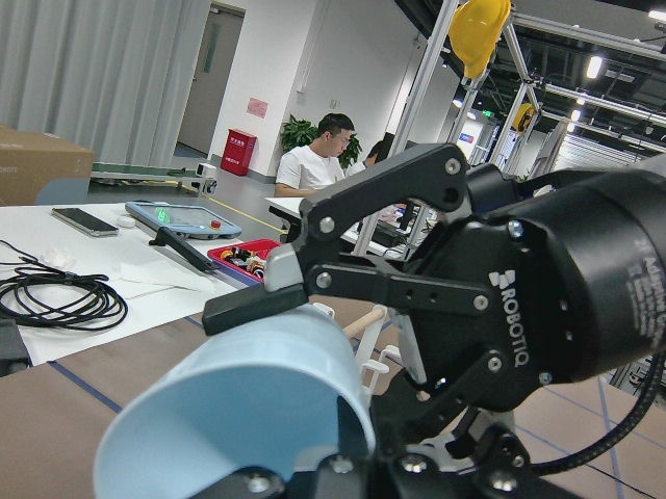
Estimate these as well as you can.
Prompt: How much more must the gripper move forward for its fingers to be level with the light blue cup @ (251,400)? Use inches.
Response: 1.3 in

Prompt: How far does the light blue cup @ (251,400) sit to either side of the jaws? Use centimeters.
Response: left by 4.6 cm

